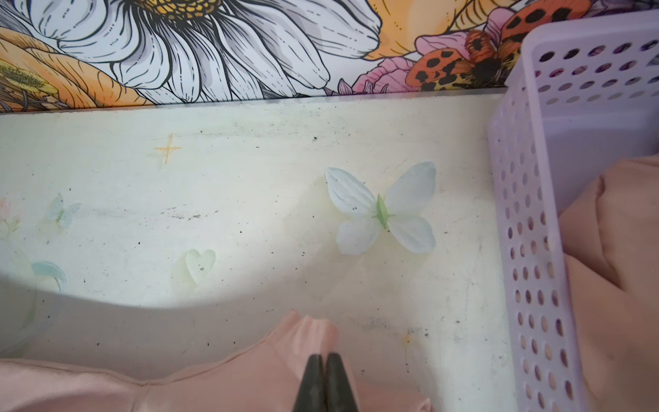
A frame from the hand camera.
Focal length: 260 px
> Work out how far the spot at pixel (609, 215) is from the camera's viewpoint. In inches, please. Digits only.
6.1
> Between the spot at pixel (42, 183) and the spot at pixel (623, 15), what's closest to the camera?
spot at pixel (623, 15)
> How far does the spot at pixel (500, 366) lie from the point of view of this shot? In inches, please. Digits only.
7.9
